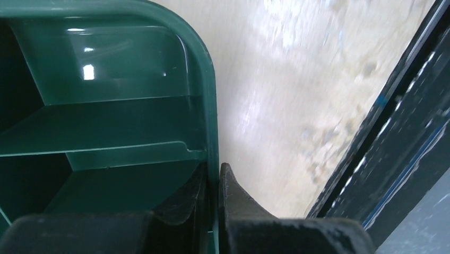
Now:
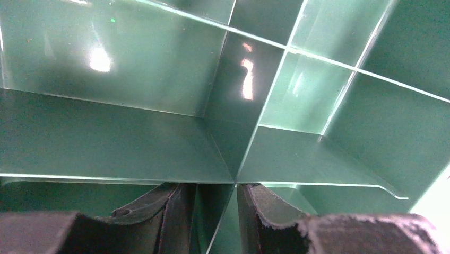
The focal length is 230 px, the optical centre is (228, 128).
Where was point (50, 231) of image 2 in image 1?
on the gripper
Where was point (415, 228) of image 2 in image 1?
on the gripper
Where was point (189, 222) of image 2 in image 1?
on the gripper
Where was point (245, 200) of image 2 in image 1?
on the gripper
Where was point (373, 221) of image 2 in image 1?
on the gripper
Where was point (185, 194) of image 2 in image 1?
on the gripper
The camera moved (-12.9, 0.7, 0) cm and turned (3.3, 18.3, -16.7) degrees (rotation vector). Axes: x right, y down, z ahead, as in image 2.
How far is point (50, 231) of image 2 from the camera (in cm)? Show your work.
In image 1: it moves with the camera, so can't triangulate
Estimated depth ≈ 3.1 cm
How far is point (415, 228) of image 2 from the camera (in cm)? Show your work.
In image 1: it moves with the camera, so can't triangulate
Estimated depth ≈ 3.2 cm
